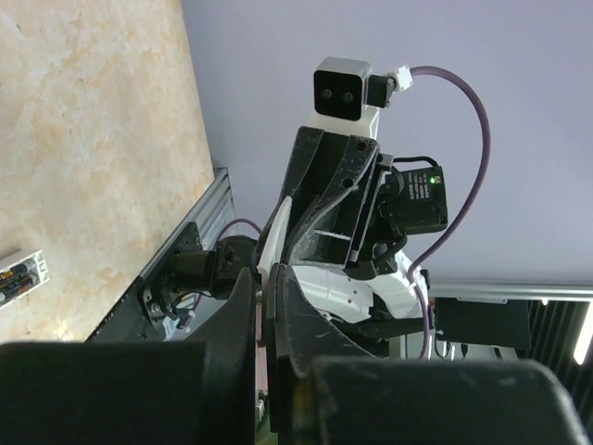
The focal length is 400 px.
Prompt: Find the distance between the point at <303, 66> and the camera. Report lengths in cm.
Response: about 73.5 cm

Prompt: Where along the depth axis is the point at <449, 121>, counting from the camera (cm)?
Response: about 75.1 cm

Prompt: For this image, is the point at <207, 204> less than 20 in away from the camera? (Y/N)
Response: N

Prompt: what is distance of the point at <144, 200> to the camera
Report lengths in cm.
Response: about 53.5 cm

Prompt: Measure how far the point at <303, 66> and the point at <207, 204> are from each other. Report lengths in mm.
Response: about 311 mm

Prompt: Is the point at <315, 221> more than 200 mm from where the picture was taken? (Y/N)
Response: Y

